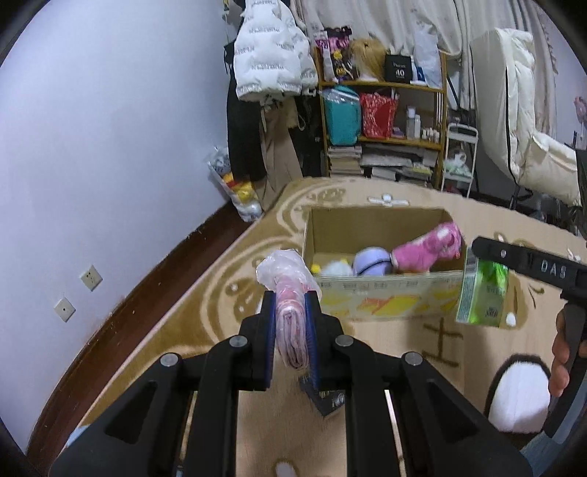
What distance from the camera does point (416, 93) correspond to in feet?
3.270

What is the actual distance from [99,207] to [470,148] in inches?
74.08

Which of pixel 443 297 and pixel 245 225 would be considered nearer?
pixel 443 297

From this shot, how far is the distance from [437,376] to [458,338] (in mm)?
318

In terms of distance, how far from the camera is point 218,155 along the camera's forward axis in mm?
1167

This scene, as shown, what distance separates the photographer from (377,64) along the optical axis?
85.8 cm

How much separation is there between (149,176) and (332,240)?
94.6cm

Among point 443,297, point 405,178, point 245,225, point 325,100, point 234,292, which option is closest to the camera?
point 443,297

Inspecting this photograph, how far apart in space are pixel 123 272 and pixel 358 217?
1.049 m

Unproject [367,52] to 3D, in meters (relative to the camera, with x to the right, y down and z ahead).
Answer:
(0.399, -0.971, 0.821)

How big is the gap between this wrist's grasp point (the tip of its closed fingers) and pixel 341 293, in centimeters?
15.9

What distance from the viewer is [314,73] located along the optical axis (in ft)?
3.005

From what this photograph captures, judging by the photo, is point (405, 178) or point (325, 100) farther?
point (405, 178)

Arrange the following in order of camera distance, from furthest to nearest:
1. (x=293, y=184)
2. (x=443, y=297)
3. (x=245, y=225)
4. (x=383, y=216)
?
1. (x=245, y=225)
2. (x=293, y=184)
3. (x=383, y=216)
4. (x=443, y=297)

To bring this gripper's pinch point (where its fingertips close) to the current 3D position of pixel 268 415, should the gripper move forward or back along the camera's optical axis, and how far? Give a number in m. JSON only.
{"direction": "forward", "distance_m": 0.087}

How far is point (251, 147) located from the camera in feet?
3.621

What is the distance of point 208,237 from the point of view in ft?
4.329

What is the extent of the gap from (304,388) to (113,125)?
43.43 inches

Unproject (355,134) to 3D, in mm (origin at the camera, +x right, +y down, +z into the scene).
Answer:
(353, -574, 1105)

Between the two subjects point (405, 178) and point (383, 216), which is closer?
point (383, 216)

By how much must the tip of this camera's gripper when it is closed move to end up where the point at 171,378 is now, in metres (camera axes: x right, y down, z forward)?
(-0.036, 0.007, -0.078)

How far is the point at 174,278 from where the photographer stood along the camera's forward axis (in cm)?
111.0

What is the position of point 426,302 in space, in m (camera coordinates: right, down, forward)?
(0.196, 0.090, 0.275)

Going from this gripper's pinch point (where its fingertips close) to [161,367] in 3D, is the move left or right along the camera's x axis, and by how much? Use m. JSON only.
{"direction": "left", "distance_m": 0.041}

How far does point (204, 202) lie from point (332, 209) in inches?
42.87

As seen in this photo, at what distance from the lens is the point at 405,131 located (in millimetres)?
1119

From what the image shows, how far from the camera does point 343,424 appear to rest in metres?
0.200
